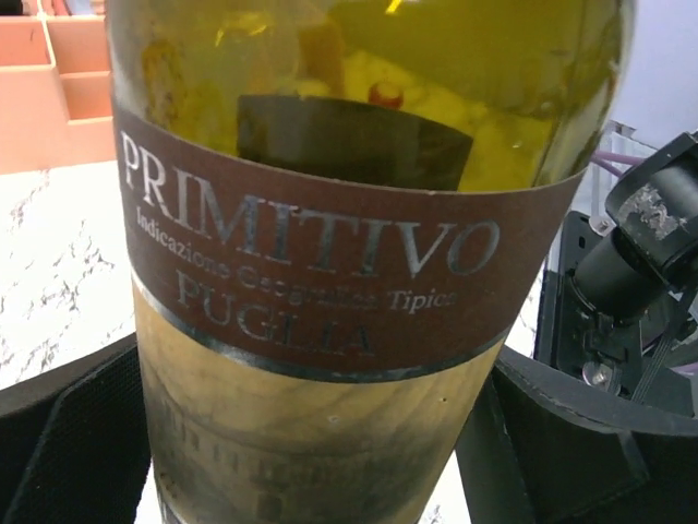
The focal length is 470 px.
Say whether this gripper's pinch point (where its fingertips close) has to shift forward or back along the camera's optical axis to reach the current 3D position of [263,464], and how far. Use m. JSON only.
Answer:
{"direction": "back", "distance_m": 0.069}

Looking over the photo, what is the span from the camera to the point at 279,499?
3.32 inches

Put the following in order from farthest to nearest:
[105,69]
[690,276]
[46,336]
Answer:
[105,69], [690,276], [46,336]

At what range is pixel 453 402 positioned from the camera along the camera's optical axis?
8.1 centimetres

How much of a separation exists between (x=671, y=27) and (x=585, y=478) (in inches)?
24.80

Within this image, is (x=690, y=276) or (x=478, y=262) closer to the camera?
(x=478, y=262)

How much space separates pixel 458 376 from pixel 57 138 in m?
0.385

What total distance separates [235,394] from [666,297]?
0.439 meters

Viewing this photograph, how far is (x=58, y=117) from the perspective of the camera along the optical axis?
1.121 ft

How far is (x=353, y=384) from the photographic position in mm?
70

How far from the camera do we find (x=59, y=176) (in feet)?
1.220

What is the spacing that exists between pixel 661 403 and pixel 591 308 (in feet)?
0.279

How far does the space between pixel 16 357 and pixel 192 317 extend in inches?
11.14

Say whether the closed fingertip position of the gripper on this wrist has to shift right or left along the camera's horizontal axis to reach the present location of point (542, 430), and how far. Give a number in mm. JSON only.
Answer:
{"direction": "right", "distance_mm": 46}

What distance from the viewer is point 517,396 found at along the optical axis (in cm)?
9.1

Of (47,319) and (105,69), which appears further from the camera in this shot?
(105,69)

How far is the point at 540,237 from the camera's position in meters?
0.068

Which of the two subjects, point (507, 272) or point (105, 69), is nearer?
point (507, 272)

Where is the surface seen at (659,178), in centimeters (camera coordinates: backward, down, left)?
(-32.1, -5.5, -20.6)

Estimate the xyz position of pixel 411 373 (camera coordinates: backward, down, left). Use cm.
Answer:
(-7.1, 1.7, -0.9)

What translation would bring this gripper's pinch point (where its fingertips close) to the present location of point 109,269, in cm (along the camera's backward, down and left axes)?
(-18.4, -1.6, 15.9)

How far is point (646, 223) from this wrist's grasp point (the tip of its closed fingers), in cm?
28.3

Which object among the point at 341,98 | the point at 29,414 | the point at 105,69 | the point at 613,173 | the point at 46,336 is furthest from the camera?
the point at 613,173

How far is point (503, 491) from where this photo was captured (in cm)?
9.8

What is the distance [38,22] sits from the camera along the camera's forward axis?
0.341m

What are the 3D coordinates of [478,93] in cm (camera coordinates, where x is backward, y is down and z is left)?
(-5.2, -1.8, -1.4)

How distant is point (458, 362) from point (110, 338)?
287 millimetres
